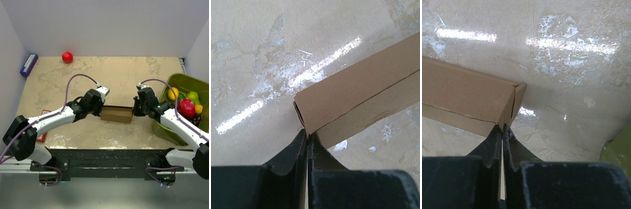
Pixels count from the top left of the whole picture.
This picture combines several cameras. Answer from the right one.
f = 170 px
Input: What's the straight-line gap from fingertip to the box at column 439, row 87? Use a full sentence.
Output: From the fingertips, the distance to the box at column 439, row 87 comes to 6.2 centimetres.
